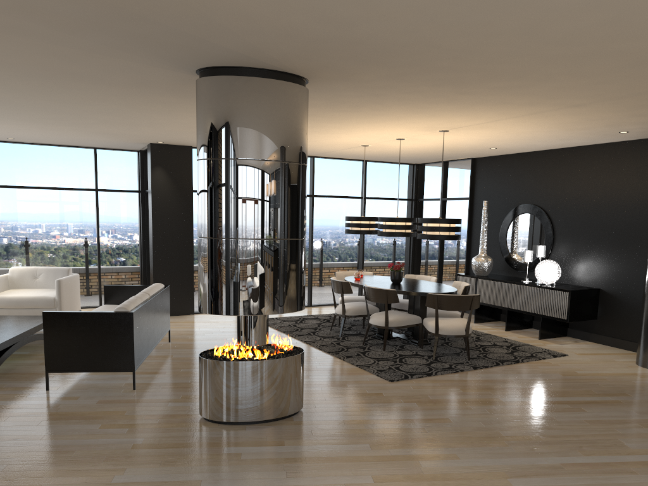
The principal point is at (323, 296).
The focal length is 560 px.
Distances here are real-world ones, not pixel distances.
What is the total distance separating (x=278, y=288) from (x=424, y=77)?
1.97 meters

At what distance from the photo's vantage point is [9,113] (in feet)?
20.6

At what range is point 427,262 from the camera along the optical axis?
11.0 metres

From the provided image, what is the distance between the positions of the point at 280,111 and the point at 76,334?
110 inches

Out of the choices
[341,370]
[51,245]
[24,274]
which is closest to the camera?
[341,370]

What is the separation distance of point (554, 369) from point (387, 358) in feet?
6.20

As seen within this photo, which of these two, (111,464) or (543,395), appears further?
(543,395)

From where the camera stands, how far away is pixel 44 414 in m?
4.61

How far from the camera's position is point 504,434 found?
440cm

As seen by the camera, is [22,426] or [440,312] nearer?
[22,426]

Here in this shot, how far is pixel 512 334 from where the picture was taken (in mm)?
8272

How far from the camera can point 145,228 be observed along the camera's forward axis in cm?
984

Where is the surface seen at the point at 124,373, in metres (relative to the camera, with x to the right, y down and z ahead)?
(-2.09, 0.80, 5.85)

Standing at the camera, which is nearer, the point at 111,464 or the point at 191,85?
the point at 111,464

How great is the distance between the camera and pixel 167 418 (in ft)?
15.0

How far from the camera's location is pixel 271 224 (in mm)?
4294

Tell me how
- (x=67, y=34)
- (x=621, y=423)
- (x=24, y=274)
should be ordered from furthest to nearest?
(x=24, y=274) > (x=621, y=423) > (x=67, y=34)

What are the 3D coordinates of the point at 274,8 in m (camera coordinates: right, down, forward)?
(-0.26, -1.50, 2.91)

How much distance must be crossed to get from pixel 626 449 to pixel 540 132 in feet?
13.5

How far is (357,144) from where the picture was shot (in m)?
8.29

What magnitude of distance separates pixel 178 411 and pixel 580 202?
247 inches

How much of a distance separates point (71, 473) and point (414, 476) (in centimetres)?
221

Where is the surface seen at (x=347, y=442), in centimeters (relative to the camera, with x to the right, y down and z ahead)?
(18, 109, 418)
